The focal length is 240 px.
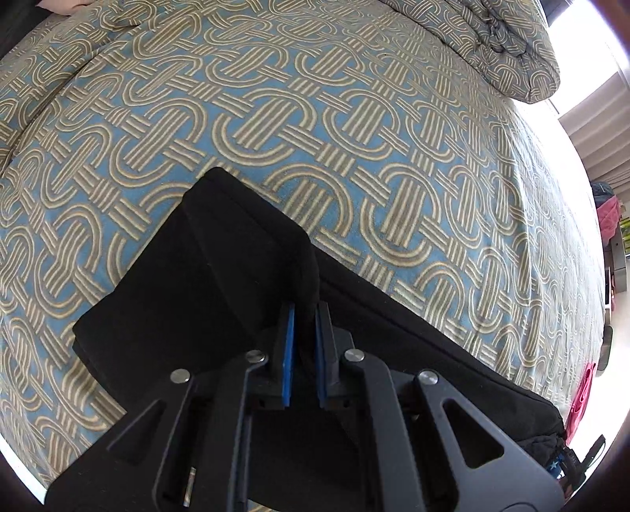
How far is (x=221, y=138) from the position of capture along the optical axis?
16.1 cm

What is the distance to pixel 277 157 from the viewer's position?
16.7 centimetres

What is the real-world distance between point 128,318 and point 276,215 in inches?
4.40

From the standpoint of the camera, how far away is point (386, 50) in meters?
0.24

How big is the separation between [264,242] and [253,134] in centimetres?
9.2

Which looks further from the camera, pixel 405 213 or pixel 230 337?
pixel 405 213

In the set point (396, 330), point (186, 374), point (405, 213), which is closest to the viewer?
point (186, 374)

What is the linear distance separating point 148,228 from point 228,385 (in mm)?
123

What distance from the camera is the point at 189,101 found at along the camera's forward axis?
0.532ft

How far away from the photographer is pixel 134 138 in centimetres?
14.5

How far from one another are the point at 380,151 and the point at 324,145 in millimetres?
51

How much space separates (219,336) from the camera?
0.401ft

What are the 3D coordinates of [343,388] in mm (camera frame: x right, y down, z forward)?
(12, 43, 66)

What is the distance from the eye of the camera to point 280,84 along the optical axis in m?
0.18

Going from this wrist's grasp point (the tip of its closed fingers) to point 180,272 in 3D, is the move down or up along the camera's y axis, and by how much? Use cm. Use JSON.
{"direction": "up", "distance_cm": 2.2}

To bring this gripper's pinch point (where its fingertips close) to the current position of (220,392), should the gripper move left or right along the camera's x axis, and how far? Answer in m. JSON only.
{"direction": "left", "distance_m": 0.024}

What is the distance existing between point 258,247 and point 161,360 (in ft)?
0.29

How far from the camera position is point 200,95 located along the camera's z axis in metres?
0.17

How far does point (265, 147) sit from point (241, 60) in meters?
0.12

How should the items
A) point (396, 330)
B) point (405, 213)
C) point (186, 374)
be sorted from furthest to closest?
1. point (405, 213)
2. point (396, 330)
3. point (186, 374)

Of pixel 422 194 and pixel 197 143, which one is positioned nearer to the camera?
pixel 197 143

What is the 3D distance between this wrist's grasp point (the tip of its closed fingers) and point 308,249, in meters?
0.04

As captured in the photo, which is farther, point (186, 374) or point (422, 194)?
point (422, 194)

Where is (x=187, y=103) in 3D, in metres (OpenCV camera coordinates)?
(-0.100, -0.126, 0.161)

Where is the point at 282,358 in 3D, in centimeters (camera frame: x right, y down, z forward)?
(-0.8, 3.6, 7.6)

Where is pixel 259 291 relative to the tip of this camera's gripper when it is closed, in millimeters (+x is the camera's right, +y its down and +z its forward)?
(-24, -13, -3)

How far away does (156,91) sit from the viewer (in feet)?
0.52
